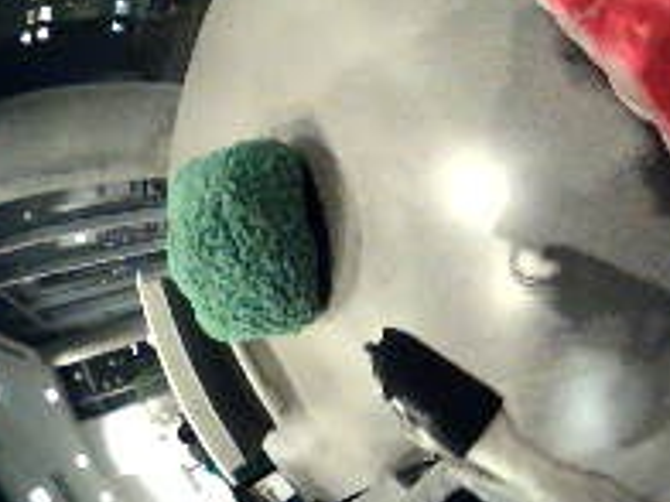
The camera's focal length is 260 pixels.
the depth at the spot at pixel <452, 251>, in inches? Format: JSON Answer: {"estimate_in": 4.5}
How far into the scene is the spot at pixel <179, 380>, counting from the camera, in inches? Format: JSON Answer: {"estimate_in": 10.8}
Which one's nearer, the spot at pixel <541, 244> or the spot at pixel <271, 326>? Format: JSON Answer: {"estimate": "spot at pixel <541, 244>"}
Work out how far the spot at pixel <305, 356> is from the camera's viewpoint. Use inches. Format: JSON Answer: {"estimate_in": 10.3}
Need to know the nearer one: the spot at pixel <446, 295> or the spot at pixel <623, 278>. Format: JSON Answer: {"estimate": "spot at pixel <623, 278>"}
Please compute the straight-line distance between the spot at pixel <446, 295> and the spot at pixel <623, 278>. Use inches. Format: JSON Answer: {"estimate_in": 3.3}
